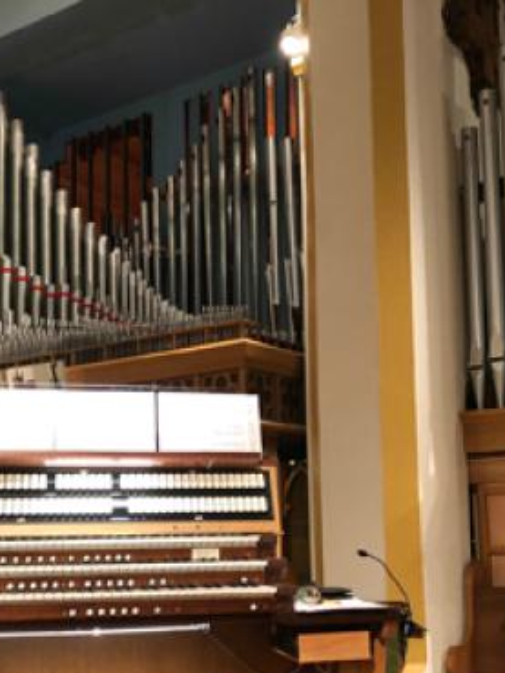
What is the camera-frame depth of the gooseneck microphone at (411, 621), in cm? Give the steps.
Edge pixels: (366, 548), (419, 638)
True size parallel to the image plane: about 35.9 cm
Size in the image = sqrt((419 - 366)^2 + (638 - 548)^2) = 104 px
Focal length: about 990 px
Depth = focal length * true size / size in the image = 990 * 35.9 / 104 = 341.7 cm
